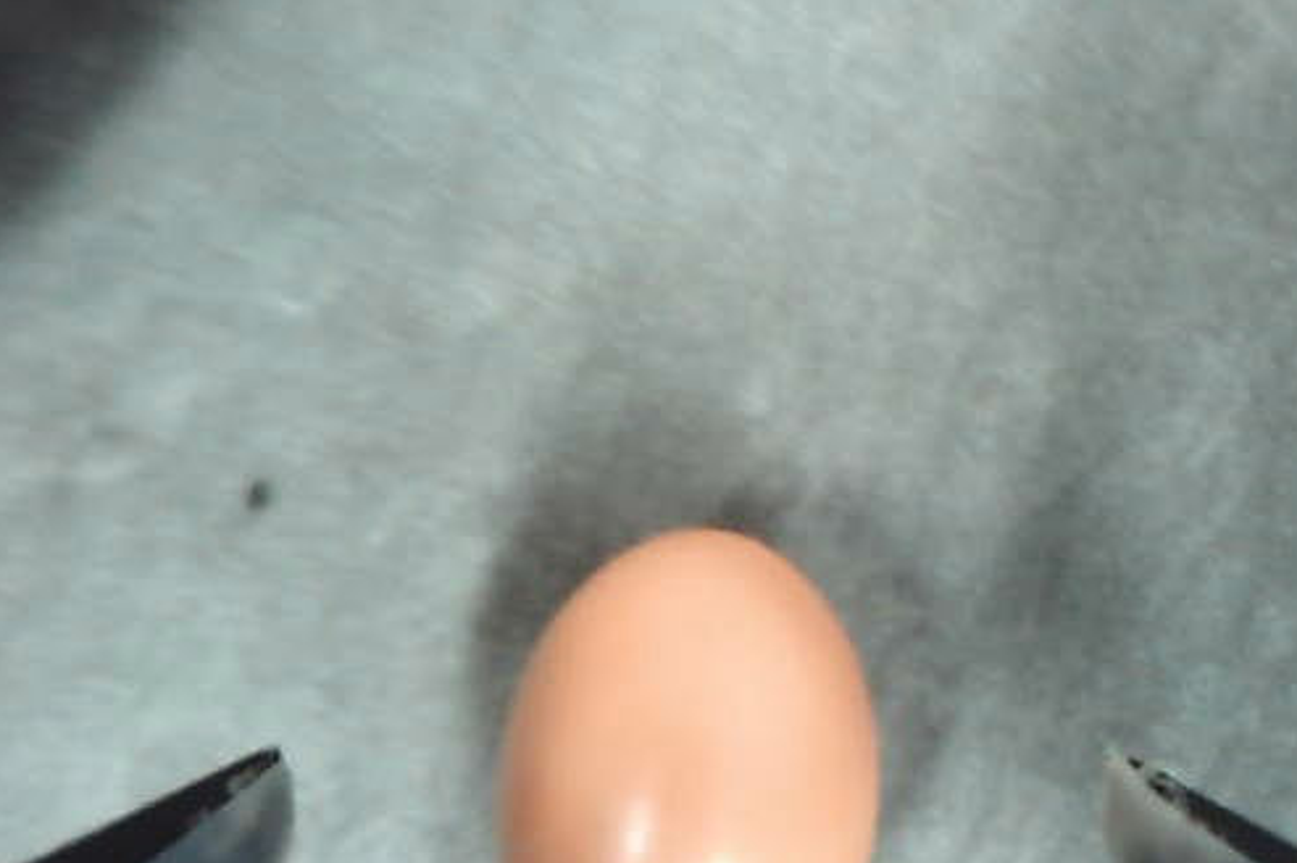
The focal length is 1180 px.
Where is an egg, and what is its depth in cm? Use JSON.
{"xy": [690, 798], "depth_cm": 11.9}
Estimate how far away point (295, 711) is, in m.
0.160
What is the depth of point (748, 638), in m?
0.124
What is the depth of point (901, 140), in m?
0.158
